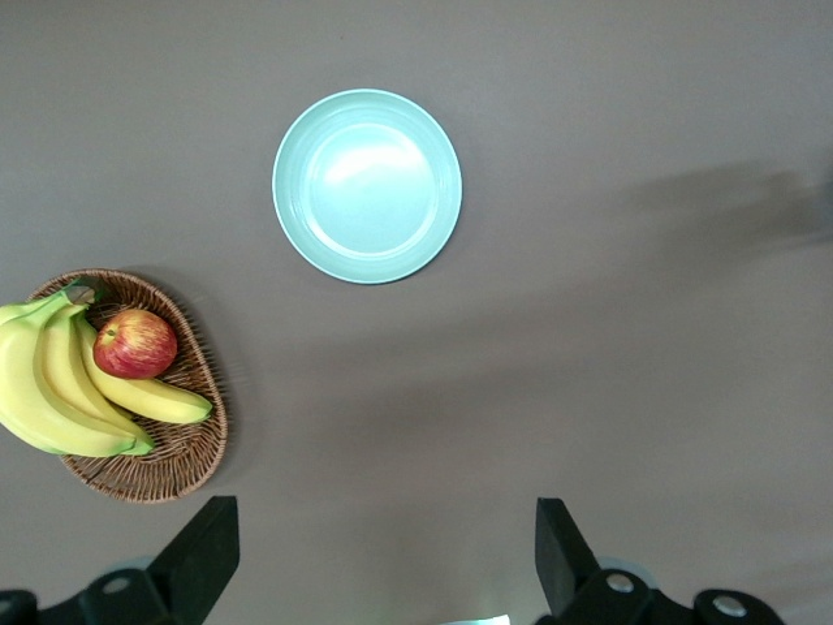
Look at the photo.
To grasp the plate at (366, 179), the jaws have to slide left.
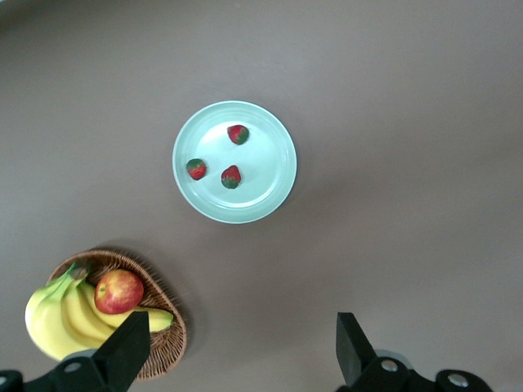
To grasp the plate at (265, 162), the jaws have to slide right.
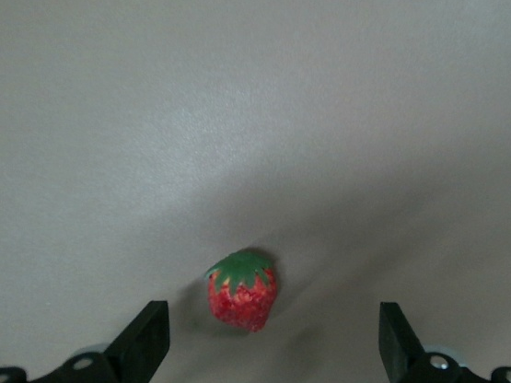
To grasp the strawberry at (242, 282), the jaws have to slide left.
